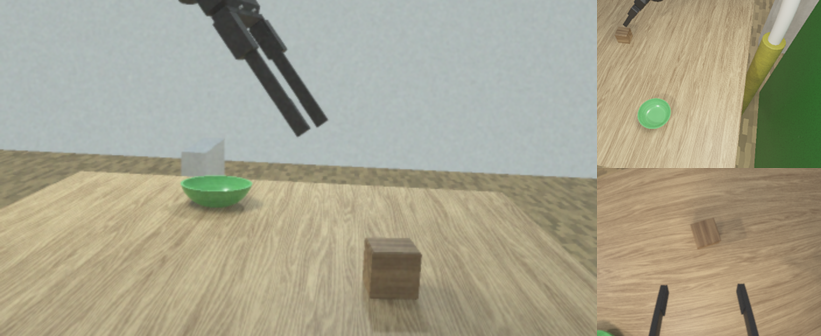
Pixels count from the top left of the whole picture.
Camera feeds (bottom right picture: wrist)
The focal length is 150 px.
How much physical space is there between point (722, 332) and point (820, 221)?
0.341m

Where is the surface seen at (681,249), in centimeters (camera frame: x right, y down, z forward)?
(-5.1, -0.5, 27.9)

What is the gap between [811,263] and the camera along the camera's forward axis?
0.964 ft

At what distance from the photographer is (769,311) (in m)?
0.282

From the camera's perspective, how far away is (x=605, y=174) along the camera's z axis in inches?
42.21

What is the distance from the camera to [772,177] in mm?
300

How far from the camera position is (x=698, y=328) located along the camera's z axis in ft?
0.892

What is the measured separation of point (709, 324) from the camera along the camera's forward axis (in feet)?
0.897

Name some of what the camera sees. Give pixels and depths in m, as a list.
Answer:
- block [705, 233]: 0.242 m

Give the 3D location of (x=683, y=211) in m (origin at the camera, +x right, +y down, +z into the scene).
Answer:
(-0.049, -0.079, 0.283)

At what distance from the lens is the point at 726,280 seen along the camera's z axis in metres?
0.280

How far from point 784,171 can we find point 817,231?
16.6cm

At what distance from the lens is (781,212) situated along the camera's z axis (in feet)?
0.970

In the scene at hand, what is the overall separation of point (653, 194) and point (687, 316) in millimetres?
253
